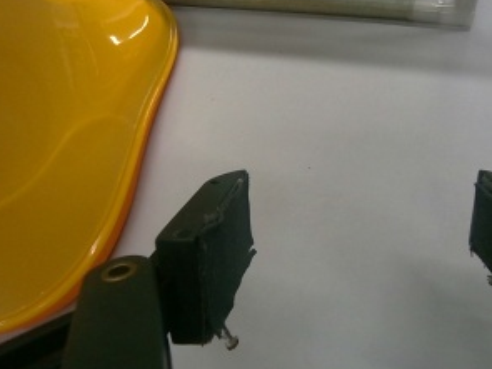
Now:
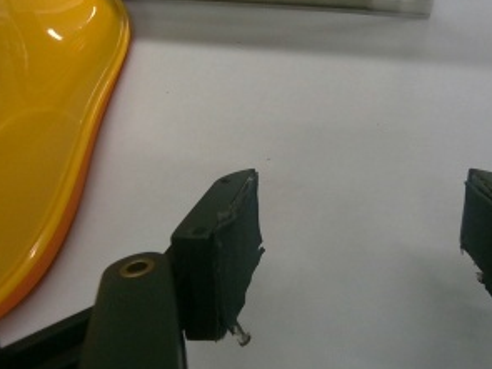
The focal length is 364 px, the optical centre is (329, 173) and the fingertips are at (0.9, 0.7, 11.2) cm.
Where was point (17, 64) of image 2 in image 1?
[87, 71]
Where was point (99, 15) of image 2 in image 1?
[151, 24]
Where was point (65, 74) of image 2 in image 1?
[120, 80]
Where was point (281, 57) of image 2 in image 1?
[321, 67]
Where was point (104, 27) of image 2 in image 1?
[155, 35]
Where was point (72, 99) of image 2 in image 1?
[127, 105]
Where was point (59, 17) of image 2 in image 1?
[117, 25]
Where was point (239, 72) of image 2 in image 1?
[280, 81]
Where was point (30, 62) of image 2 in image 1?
[96, 69]
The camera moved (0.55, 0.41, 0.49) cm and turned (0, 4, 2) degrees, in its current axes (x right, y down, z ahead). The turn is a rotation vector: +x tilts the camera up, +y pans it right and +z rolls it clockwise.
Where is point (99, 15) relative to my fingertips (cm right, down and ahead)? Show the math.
In image 1: (151, 24)
Lens distortion: small, but the shift is too small to rely on once the turn is undone
Depth ≈ 20.0 cm
Right of the camera ≈ -12.8 cm
Down from the camera ≈ -8.8 cm
From the fingertips = (right, down, depth) - fingertips = (-12.8, -8.8, 20.0) - (0.9, 0.7, 11.2) = (-13.7, -9.5, 8.8) cm
If I closed now, would that point be between the fingertips? no
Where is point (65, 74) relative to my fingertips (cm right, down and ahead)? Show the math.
In image 1: (120, 80)
Lens distortion: small, but the shift is too small to rely on once the turn is undone
Depth ≈ 18.3 cm
Right of the camera = (x - centre x) × depth / focal length = (65 - 329) × 18.3 / 364 = -13.3 cm
Down from the camera = (y - centre y) × depth / focal length = (74 - 173) × 18.3 / 364 = -5.0 cm
From the fingertips = (right, down, depth) - fingertips = (-13.3, -5.0, 18.3) - (0.9, 0.7, 11.2) = (-14.2, -5.7, 7.1) cm
If I closed now, would that point be between the fingertips? no
